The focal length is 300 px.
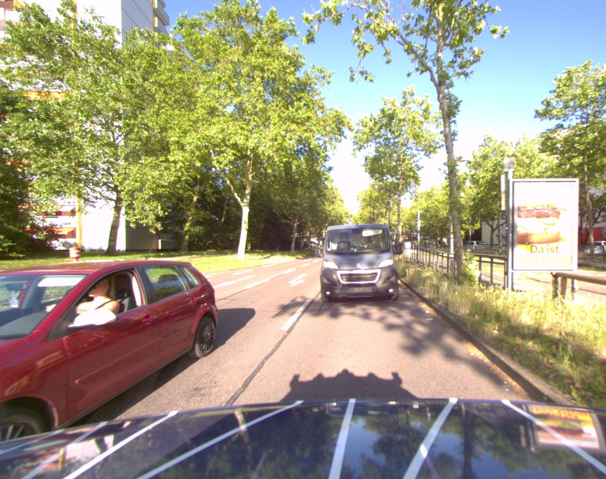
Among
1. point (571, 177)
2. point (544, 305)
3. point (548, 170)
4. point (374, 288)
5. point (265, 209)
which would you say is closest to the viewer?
point (544, 305)

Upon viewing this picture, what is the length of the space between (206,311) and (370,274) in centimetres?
388

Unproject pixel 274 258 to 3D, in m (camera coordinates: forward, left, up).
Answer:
(33.28, 2.77, -2.11)

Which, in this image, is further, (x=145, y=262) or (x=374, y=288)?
(x=145, y=262)

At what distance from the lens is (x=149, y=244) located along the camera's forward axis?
47.0 metres

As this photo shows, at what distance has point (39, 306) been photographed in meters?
3.04

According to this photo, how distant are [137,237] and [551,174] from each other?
173ft

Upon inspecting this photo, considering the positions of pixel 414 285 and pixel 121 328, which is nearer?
pixel 121 328

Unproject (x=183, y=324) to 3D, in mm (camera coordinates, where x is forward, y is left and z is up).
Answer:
(4048, 1458, -1076)

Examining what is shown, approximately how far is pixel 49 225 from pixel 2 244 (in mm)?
5415

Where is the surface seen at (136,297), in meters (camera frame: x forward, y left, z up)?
(3.55, 1.73, -0.63)

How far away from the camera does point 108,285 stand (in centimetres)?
340

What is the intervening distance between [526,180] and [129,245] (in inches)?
1851

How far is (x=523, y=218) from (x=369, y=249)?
3.85m

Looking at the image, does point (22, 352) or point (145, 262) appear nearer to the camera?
point (22, 352)

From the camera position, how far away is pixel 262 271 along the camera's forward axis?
20654mm

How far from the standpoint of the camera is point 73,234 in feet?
145

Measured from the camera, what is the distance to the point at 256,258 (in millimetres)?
32271

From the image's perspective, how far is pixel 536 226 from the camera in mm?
5495

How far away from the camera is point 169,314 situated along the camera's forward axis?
3.89m

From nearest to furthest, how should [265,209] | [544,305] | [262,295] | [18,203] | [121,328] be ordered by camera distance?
[121,328]
[544,305]
[262,295]
[18,203]
[265,209]

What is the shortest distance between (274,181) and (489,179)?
21672mm

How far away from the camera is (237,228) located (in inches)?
1919
